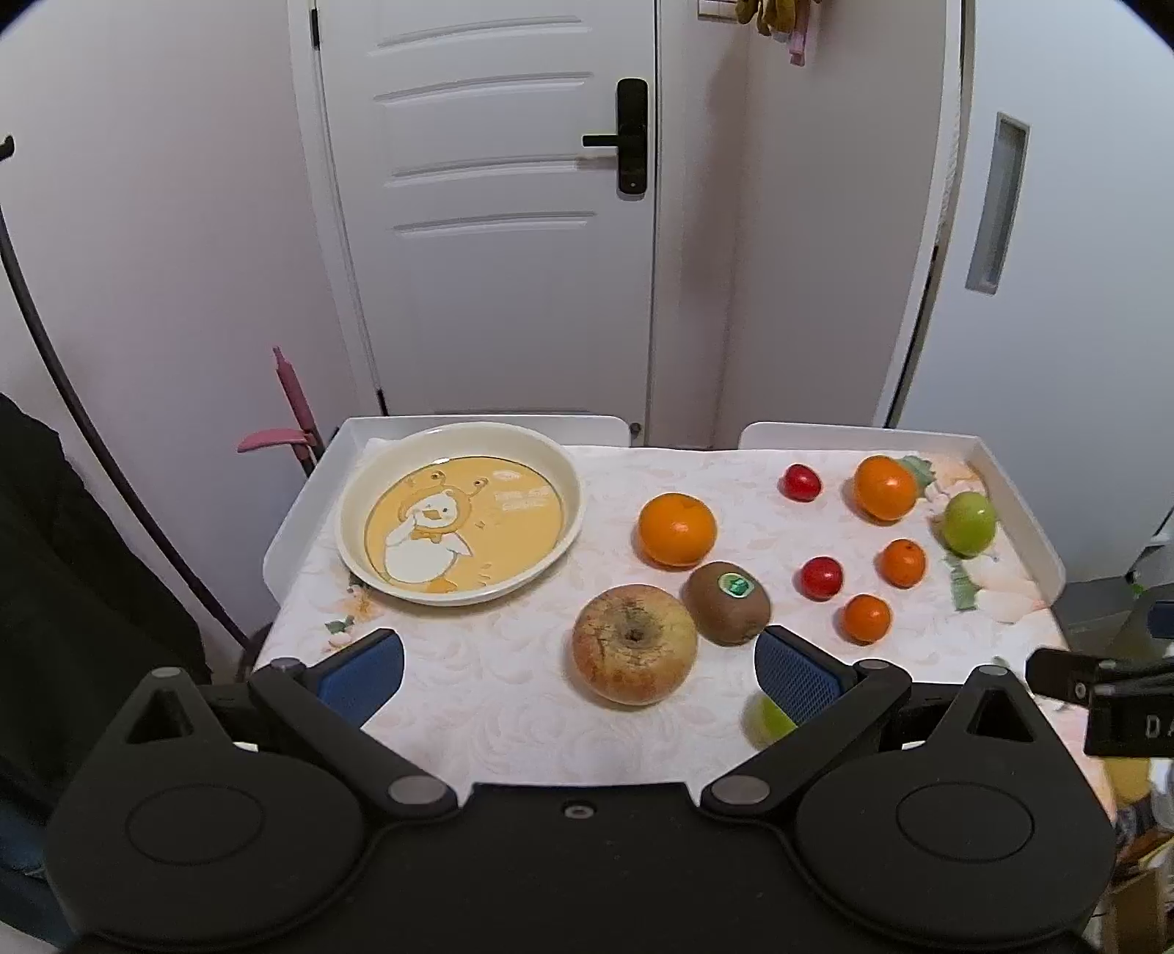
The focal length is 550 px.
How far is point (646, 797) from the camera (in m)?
0.060
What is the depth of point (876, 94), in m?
0.399
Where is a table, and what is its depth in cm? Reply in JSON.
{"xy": [478, 705], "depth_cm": 31.9}
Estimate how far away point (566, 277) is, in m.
1.223
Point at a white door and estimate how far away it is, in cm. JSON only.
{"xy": [500, 206], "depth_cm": 110.1}
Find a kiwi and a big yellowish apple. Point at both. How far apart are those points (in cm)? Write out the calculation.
Kiwi: at (728, 604), depth ≈ 33.3 cm
Big yellowish apple: at (635, 644), depth ≈ 28.9 cm
Difference across the image ≈ 6.5 cm
Depth difference = 33.3 - 28.9 = 4.4 cm
Distance = √(difference across the image² + depth difference²) = √(6.5² + 4.4²) = 7.8 cm
